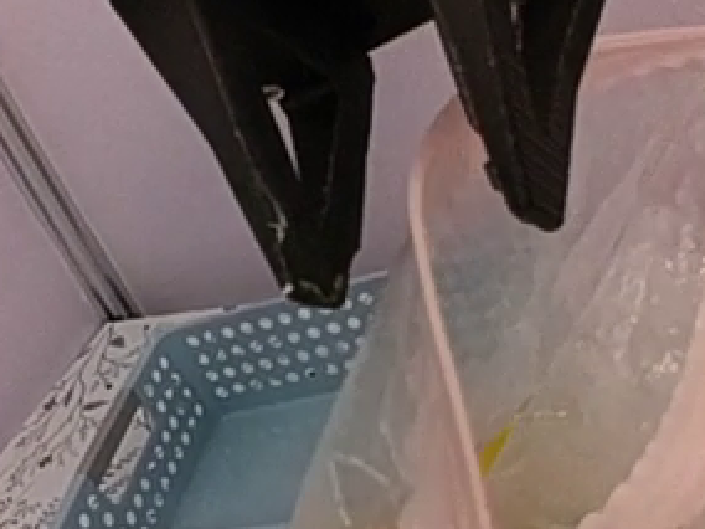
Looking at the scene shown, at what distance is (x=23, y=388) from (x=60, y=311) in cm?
9.7

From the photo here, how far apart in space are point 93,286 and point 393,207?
0.362 meters

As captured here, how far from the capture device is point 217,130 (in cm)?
15.4

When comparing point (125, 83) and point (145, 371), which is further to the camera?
point (125, 83)

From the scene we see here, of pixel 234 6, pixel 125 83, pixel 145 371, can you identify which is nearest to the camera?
pixel 234 6

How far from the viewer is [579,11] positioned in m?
0.154

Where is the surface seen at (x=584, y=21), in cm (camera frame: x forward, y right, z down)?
(15.4, 4.4, -4.7)

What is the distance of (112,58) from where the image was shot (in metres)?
0.735

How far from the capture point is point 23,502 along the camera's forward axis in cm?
63.6

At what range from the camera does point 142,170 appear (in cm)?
79.5

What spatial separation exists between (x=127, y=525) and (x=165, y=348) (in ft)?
0.448

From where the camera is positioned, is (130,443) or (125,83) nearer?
(130,443)

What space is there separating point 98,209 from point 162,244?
0.079m

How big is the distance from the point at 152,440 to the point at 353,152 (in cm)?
41.4

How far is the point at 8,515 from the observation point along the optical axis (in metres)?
0.628

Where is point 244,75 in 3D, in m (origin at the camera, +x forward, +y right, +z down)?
(0.158, -0.020, -0.036)

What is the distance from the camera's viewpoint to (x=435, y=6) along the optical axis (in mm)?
127

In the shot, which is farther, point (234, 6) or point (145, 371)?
point (145, 371)

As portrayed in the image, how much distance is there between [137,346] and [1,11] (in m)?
0.351

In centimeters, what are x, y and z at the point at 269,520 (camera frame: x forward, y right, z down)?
(50.8, -5.2, 15.8)

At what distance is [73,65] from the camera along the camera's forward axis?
0.752 metres

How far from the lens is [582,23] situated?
6.06 inches

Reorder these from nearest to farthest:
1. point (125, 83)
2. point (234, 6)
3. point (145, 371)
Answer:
point (234, 6), point (145, 371), point (125, 83)
